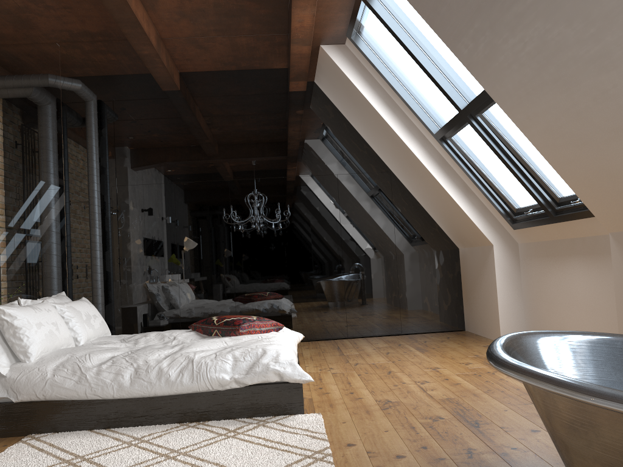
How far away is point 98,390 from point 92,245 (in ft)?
10.9

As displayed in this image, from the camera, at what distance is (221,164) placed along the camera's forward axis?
657 cm

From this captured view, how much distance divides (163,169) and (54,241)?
1.69 m

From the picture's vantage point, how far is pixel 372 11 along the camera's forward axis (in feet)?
15.0

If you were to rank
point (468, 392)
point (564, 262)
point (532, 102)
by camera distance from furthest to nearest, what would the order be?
1. point (564, 262)
2. point (468, 392)
3. point (532, 102)

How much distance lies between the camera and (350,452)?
2.58 m

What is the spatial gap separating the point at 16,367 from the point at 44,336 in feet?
0.92

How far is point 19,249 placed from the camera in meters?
4.55

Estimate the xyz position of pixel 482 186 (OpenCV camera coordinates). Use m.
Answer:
(1.68, -0.46, 5.32)

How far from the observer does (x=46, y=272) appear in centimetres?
505

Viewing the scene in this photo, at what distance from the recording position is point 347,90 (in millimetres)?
5908

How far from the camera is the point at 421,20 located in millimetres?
4179

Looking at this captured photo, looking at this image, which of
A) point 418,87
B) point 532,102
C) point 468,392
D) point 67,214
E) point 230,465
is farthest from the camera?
point 67,214

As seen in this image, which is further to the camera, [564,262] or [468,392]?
[564,262]

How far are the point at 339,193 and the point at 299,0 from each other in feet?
8.72

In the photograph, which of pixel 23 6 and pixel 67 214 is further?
pixel 67 214

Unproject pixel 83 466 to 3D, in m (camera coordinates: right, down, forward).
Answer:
(-1.10, 1.12, 2.59)

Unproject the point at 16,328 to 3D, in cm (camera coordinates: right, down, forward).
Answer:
(-184, 60, 337)

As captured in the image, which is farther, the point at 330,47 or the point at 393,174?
the point at 393,174

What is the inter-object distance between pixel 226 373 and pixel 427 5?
2632 millimetres

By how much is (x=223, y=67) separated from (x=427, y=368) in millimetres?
4263

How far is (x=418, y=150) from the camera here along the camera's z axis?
5.59m

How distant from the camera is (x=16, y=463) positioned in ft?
8.81
